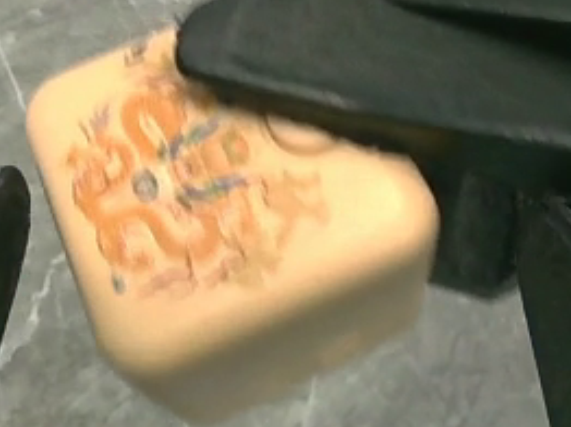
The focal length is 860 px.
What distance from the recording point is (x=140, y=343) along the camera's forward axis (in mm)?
129

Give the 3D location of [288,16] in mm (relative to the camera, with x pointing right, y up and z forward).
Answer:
(1, 31, 133)

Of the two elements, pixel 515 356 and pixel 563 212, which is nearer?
pixel 563 212

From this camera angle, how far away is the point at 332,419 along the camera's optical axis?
1.466 feet

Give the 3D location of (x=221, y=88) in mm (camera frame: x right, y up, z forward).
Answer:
(-10, 20, 133)

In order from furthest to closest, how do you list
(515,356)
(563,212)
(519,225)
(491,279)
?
(515,356) → (491,279) → (519,225) → (563,212)

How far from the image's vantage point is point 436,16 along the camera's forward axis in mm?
135

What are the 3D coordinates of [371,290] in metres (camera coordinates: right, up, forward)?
(0.014, -0.012, 0.137)

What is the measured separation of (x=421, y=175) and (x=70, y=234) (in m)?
0.057

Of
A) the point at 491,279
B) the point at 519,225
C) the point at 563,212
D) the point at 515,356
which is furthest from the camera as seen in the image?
the point at 515,356

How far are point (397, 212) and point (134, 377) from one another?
1.84 inches

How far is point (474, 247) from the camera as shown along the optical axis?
205 mm

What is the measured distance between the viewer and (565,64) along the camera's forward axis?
0.135 metres

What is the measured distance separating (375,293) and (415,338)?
14.83 inches

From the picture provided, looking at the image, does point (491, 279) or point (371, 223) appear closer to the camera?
point (371, 223)

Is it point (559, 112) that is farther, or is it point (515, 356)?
point (515, 356)

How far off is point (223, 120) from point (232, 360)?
0.123 ft

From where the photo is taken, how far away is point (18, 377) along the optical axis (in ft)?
1.308

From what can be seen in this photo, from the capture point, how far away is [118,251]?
0.434 feet

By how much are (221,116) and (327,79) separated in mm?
19

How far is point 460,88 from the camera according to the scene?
0.434 ft

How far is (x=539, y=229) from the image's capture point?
0.445 feet
